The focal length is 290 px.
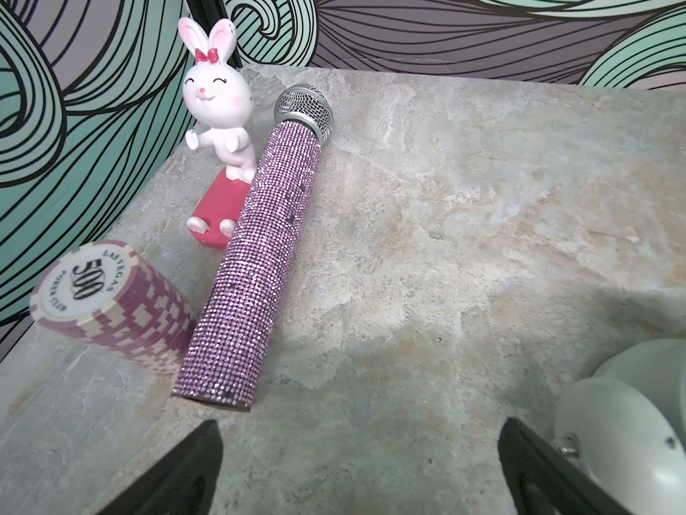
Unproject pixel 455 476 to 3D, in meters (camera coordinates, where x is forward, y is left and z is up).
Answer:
(0.130, -0.053, -0.096)

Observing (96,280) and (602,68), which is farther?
(602,68)

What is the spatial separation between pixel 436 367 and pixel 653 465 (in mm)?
87

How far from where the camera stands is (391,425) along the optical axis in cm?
14.5

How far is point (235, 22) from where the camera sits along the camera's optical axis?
374 millimetres

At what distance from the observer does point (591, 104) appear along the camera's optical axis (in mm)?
288

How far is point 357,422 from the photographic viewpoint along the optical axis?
0.15 metres

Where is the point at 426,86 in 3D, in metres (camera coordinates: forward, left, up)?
(0.329, -0.097, 0.183)

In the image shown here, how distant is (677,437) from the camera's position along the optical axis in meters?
0.10

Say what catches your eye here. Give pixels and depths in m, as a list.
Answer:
- rhinestone microphone (257, 259): 0.173 m
- rabbit figurine (217, 102): 0.194 m

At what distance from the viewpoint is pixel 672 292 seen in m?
0.17

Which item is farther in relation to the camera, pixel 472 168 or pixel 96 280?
pixel 472 168

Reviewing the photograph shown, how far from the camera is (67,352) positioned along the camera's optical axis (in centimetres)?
18.6

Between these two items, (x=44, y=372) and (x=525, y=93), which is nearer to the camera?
(x=44, y=372)

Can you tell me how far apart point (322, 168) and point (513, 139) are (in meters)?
0.18

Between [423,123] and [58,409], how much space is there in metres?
0.34

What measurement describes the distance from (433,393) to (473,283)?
74 mm

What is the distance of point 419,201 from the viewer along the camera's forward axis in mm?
231
